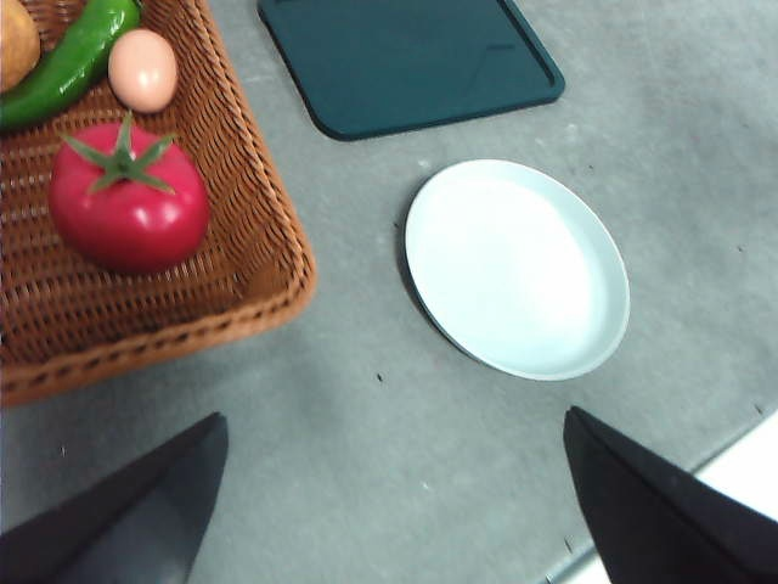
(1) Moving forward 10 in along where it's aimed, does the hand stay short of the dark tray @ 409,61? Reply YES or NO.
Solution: YES
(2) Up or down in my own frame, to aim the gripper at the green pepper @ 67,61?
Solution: Up
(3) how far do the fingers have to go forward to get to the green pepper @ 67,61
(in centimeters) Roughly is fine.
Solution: 28 cm
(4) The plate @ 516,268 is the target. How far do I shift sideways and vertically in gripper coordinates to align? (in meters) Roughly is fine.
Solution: Right by 0.09 m / down by 0.06 m
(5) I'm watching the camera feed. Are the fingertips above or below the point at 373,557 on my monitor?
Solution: Above
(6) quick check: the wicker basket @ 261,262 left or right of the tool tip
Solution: Left
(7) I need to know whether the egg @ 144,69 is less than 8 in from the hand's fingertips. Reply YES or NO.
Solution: NO
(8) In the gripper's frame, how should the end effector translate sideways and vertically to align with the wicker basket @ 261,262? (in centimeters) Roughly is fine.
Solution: Left by 8 cm / down by 3 cm
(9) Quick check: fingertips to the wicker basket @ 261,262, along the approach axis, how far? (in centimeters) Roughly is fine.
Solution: 22 cm
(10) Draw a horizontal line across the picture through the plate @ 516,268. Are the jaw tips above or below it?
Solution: Below
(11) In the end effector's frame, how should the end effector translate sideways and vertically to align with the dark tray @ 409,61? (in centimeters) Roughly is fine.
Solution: Right by 1 cm / up by 9 cm
